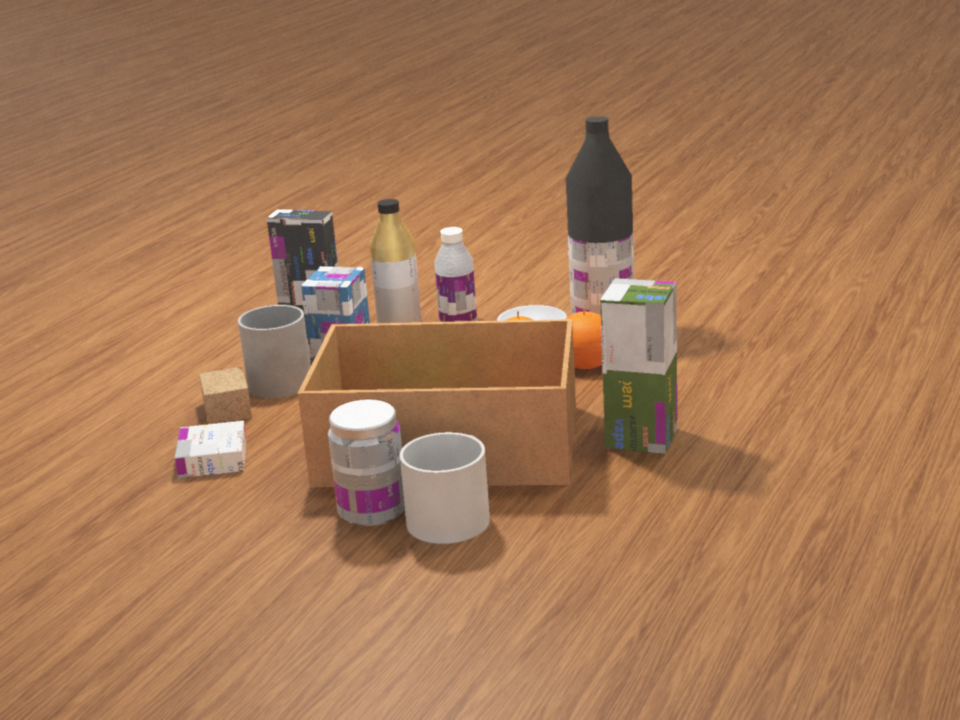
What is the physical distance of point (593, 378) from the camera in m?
1.855

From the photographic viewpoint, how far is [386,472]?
1.518 m

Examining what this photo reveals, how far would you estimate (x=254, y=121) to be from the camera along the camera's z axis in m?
3.267

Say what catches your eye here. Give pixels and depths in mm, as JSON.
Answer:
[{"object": "box", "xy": [333, 302], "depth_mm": 1896}]

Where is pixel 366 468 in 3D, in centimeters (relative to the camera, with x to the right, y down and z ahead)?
(-12.1, 11.6, 150.8)

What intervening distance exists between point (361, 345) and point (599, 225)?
1.174 ft

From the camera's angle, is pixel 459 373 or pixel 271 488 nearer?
pixel 271 488

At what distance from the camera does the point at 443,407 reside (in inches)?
61.96

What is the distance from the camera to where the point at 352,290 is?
6.245 feet

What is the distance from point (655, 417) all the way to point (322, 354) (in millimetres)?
400

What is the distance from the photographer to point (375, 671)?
1.300 m

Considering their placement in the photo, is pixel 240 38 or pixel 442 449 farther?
pixel 240 38

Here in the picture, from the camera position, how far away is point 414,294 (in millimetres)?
2009

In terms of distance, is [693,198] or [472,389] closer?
[472,389]

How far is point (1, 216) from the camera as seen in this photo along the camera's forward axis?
106.40 inches

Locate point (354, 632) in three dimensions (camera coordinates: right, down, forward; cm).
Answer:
(-12.1, 26.2, 136.0)

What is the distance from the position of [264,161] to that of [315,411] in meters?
1.455

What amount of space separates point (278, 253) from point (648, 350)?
0.639 m
